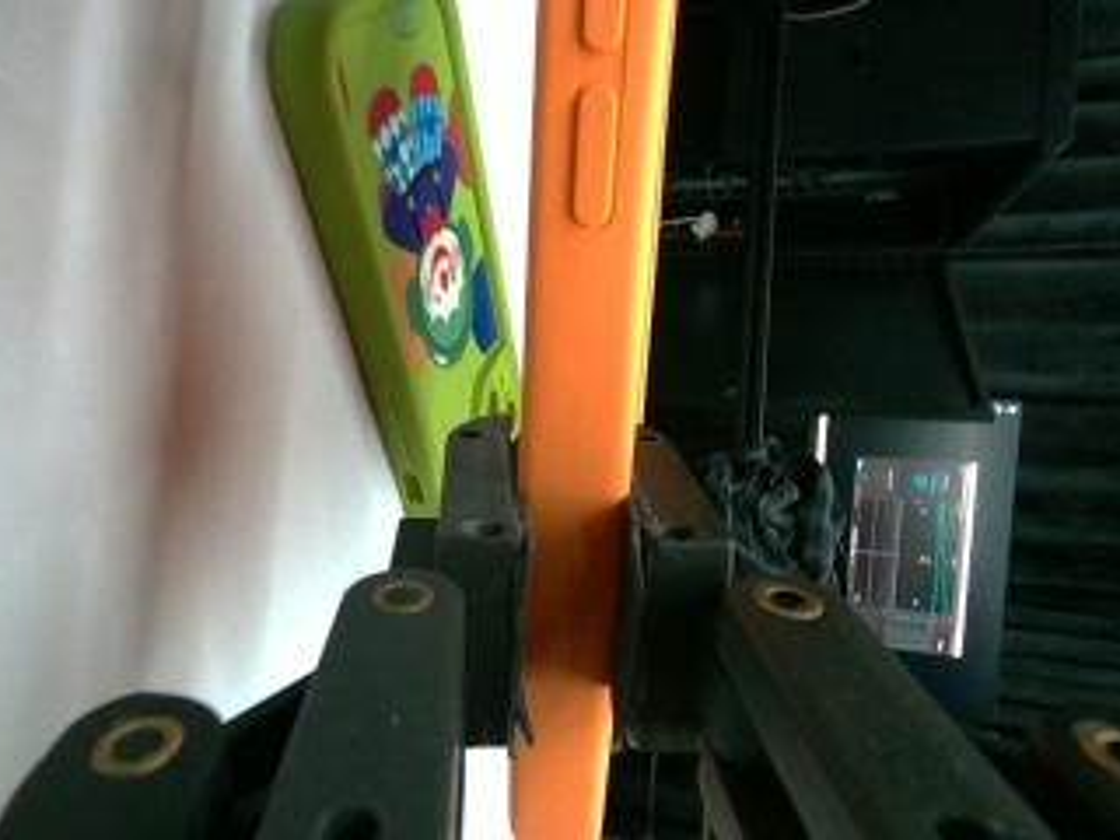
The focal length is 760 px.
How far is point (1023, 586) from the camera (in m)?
2.007
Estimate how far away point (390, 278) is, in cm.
17.7
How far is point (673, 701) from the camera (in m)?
0.077
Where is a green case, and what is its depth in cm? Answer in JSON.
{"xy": [369, 89], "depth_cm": 16.4}
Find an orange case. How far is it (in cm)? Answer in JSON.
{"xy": [603, 36], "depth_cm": 6.9}
